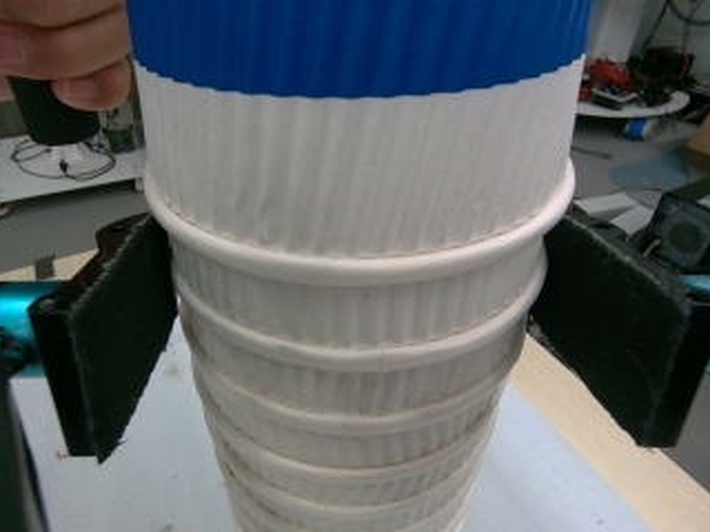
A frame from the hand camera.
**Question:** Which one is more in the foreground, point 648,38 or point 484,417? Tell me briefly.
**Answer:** Of point 648,38 and point 484,417, the shallower in depth is point 484,417.

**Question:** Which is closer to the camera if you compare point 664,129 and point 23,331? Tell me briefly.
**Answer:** Depth-wise, of point 664,129 and point 23,331, the nearer is point 23,331.

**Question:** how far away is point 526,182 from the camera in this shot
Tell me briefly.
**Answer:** Relative to the camera, point 526,182 sits at a depth of 0.072 meters.

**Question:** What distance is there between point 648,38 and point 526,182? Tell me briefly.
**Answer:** The vector from point 648,38 to point 526,182 has a length of 3.572 meters.

